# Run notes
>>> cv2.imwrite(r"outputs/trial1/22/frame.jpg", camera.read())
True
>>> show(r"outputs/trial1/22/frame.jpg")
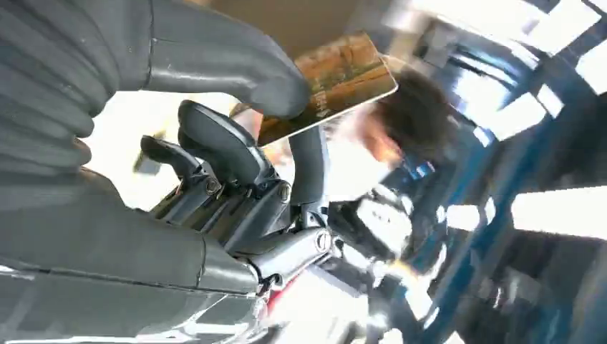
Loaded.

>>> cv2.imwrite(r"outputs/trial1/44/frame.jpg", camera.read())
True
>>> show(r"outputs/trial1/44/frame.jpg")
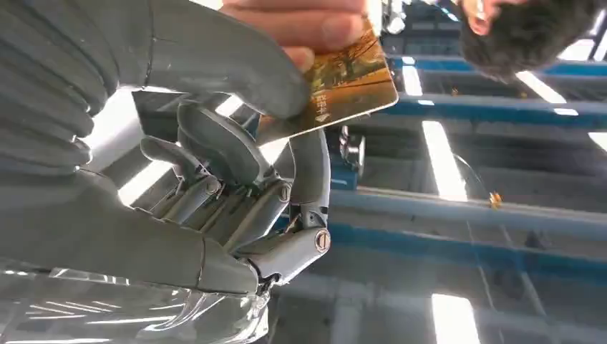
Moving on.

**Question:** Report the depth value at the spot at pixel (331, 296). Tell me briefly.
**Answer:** 205.5 centimetres or so.

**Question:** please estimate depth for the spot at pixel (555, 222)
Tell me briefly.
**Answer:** Estimated at 188.2 centimetres.

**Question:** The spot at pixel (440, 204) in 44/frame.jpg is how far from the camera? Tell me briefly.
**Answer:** Roughly 211.5 centimetres from the viewpoint.

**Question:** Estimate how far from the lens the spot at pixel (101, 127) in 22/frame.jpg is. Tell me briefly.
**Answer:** Estimated at 42.9 centimetres.

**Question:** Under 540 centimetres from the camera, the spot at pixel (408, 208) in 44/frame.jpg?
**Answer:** Yes.

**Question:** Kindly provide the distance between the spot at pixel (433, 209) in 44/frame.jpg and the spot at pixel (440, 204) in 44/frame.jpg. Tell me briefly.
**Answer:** Around 6.8 centimetres, point to point.

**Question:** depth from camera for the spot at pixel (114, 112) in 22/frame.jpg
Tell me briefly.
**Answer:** I'd estimate 43.9 centimetres.

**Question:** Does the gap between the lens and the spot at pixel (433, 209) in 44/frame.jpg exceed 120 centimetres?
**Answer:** Yes.

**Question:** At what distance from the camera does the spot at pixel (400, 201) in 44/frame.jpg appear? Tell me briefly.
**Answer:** I'd say 222.5 centimetres.

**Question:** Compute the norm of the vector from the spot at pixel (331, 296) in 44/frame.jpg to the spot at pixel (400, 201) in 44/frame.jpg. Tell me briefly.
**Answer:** ~81.5 centimetres

